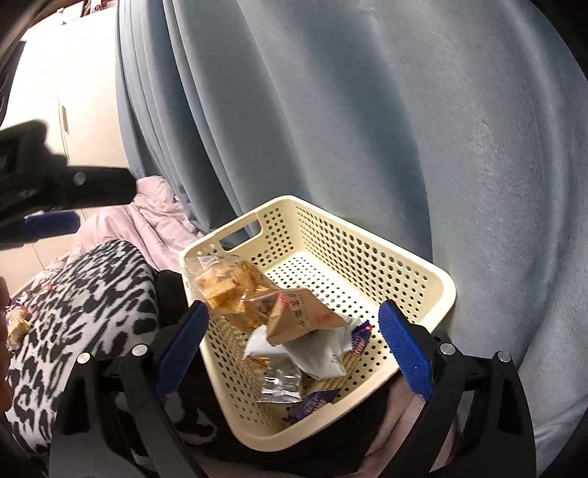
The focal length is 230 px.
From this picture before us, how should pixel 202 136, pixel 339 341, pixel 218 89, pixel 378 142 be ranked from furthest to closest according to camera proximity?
pixel 202 136 → pixel 218 89 → pixel 378 142 → pixel 339 341

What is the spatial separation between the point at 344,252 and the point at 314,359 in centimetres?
14.2

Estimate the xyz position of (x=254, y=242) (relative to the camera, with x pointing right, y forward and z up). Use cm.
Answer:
(-5.9, 35.2, -0.1)

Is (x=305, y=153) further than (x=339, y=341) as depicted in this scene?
Yes

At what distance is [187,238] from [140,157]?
802 millimetres

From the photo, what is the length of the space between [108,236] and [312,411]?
86.5 centimetres

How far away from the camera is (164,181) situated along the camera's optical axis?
963 millimetres

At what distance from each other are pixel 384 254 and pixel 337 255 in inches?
3.31

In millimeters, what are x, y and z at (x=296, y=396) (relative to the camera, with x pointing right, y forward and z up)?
(3, 156, -130)

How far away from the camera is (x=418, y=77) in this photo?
0.097 metres

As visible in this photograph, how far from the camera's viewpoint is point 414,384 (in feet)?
0.208

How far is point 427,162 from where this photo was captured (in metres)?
0.136

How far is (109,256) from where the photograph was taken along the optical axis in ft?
0.914

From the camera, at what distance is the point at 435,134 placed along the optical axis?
0.366ft

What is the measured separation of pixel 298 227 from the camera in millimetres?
366

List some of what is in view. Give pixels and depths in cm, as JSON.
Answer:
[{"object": "blue-grey curtain", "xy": [367, 128], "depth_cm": 18.6}, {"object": "cream perforated basket", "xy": [367, 257], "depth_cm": 23.3}, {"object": "tan paper packet", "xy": [304, 316], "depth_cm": 16.4}]

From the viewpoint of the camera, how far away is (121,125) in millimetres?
882

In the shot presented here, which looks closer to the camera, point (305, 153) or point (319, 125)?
point (319, 125)
